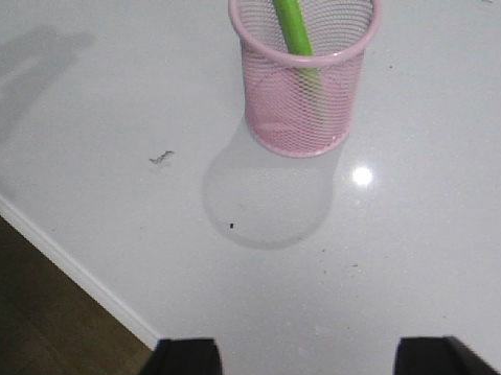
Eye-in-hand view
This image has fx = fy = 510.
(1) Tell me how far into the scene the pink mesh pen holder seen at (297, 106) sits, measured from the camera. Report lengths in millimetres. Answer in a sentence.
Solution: Looking through the camera, the pink mesh pen holder seen at (297, 106) is about 327 millimetres away.
